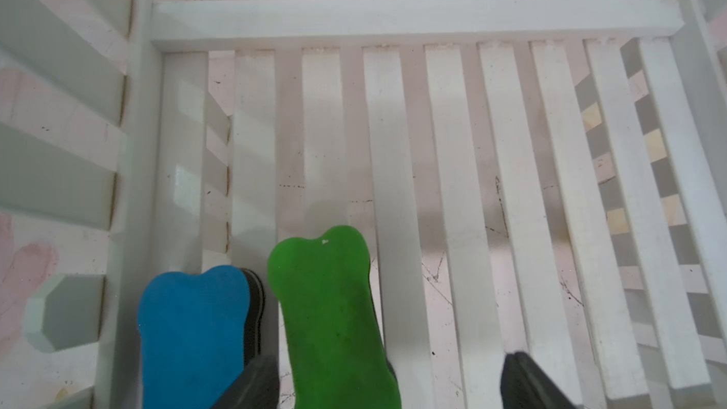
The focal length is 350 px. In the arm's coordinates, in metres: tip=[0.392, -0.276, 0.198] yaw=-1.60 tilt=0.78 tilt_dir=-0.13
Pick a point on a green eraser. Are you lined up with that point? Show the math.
Green eraser: pixel (347, 394)
Going straight down, the gripper lands at: (382, 356)
Error right in the picture ≈ -0.012 m
Error up in the picture ≈ -0.011 m
Picture right, in the arm's axes = (cos(yaw), sin(yaw)) = (cos(-1.60), sin(-1.60)) = (-0.029, -1.000)
Picture up, in the arm's axes = (-sin(yaw), cos(yaw)) = (1.000, -0.029)
Move = error right × picture right + error up × picture up = -0.012 × (-0.029, -1.000) + (-0.011) × (1.000, -0.029) = (-0.011, 0.012) m
Goal = tip + move = (0.392, -0.276) + (-0.011, 0.012) = (0.381, -0.264) m
Length of the move = √((-0.011)² + 0.012²) = 0.016 m
Lined up (within 0.02 m)? 0.016 < 0.02, so yes
